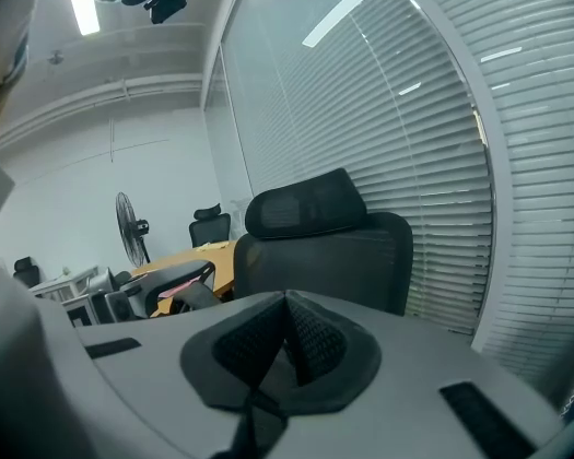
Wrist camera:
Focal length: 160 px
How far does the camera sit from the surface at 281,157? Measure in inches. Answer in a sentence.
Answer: The surface at 281,157 lies at roughly 27 inches from the camera.
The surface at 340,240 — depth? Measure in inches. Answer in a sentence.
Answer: The camera is separated from the surface at 340,240 by 16 inches.
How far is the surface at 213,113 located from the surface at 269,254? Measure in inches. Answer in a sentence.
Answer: Taking depth into account, the surface at 213,113 and the surface at 269,254 are 66 inches apart.
